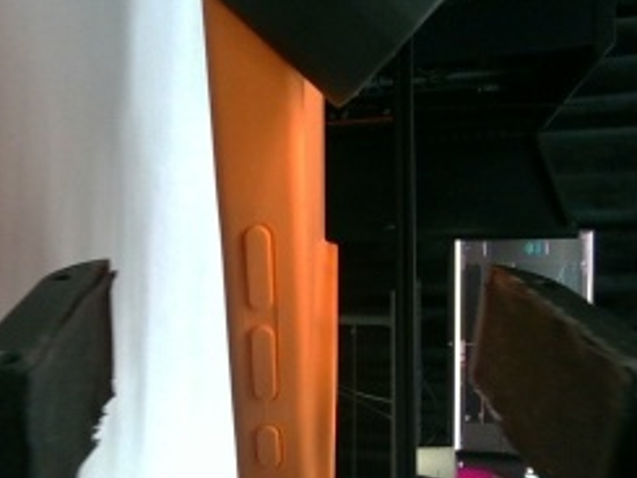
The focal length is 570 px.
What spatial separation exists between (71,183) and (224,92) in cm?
10.0

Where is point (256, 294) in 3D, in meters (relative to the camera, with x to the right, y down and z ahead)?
(-0.010, 0.009, 0.086)

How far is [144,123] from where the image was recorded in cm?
20.4

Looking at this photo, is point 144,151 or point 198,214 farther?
point 198,214

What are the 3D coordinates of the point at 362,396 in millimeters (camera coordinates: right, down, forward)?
(124, 461, 1675)

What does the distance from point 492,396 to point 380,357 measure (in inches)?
61.92

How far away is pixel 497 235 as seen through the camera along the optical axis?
1414 millimetres

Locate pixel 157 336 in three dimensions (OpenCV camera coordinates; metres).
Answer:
(-0.062, 0.038, 0.212)

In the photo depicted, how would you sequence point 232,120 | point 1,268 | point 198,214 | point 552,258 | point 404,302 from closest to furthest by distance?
point 232,120, point 1,268, point 198,214, point 404,302, point 552,258

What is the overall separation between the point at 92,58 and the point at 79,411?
13.0 centimetres

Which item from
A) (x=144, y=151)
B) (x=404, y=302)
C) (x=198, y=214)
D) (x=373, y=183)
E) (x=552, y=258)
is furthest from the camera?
(x=373, y=183)

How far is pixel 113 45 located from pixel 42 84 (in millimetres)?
44

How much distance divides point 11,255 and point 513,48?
1.21 metres

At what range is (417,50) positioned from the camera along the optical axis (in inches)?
48.78

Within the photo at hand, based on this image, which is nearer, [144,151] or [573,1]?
[144,151]

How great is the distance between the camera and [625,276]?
168.7cm

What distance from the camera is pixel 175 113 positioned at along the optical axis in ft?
0.76

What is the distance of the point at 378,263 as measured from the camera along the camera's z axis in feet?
4.94

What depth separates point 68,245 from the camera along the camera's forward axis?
15.7 cm

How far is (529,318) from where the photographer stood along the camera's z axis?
3.61 inches

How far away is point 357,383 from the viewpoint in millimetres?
1663

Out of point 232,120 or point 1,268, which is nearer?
point 232,120
